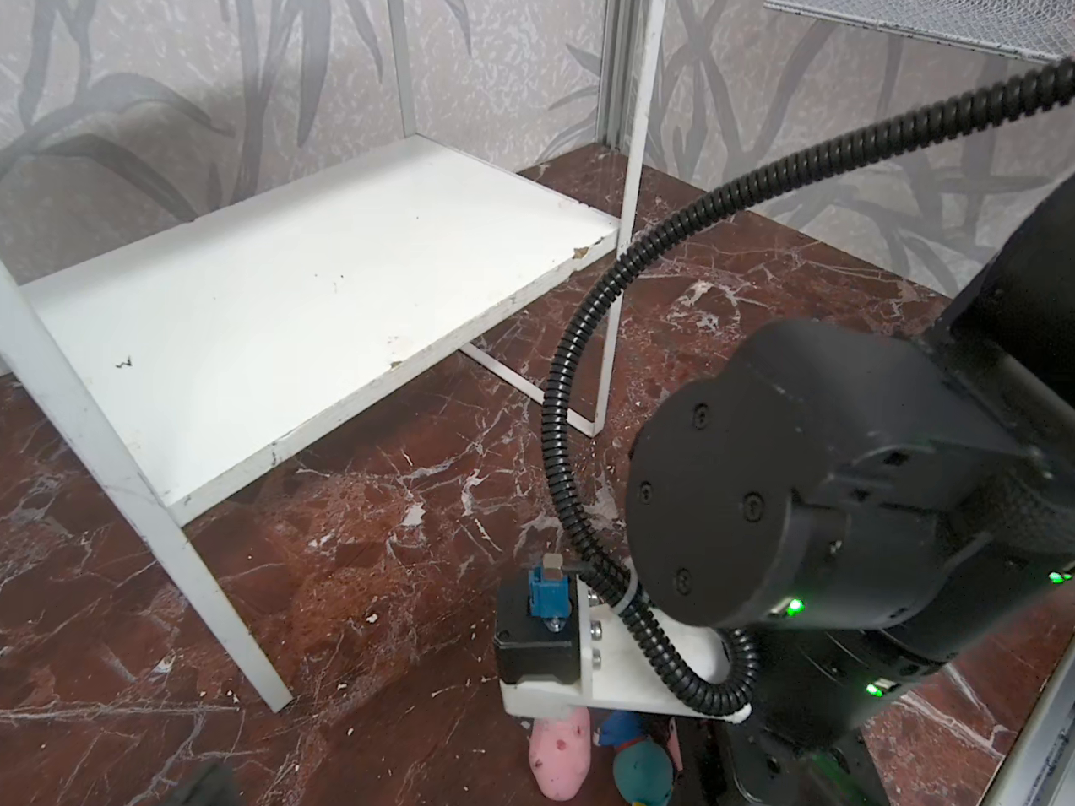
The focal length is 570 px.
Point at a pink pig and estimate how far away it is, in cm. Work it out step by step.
Pixel: (557, 747)
Edges: (529, 754), (590, 754)
Apparent size = 590 - 529 = 61 px
Physical size ≈ 3.1 cm
Depth = focal length · physical size / apparent size = 570 · 3.1 / 61 = 29.0 cm
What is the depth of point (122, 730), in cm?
31.9
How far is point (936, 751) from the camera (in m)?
0.308
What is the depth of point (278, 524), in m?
0.405
